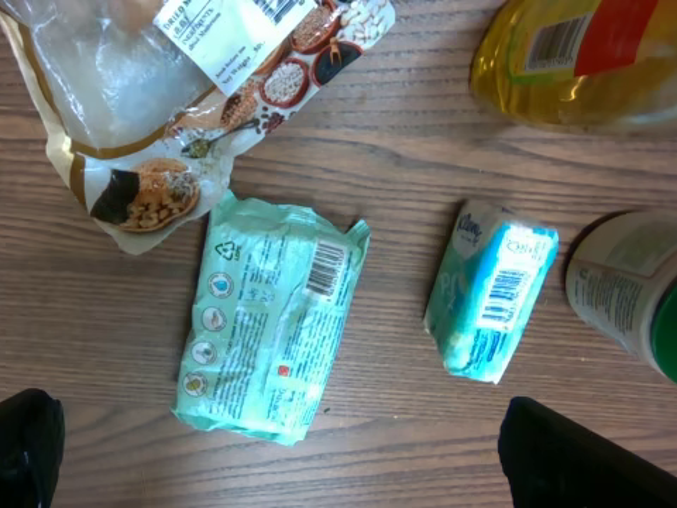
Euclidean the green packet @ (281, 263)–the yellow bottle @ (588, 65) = 0.137 m
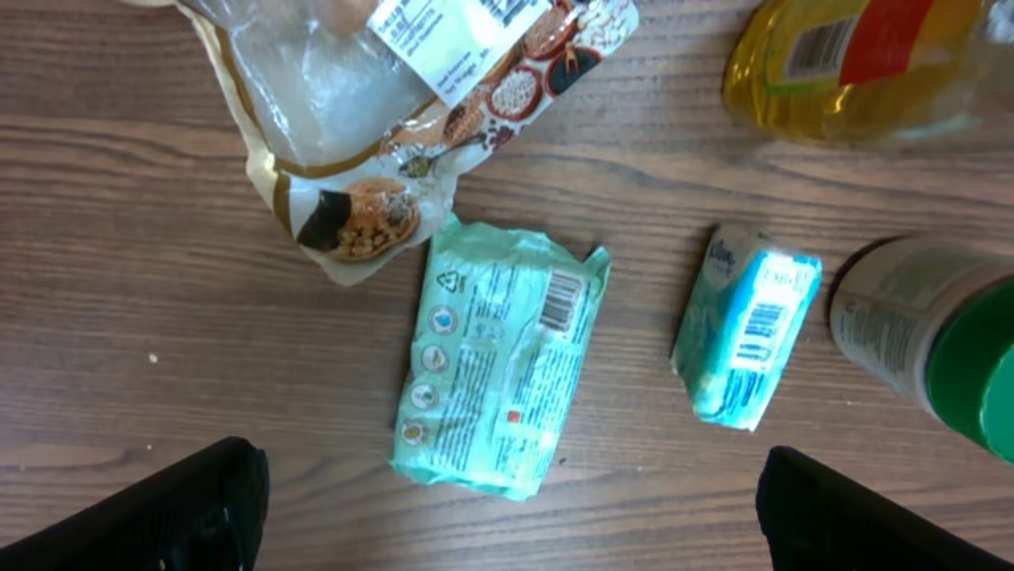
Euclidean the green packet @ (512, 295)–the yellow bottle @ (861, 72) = 0.138 m
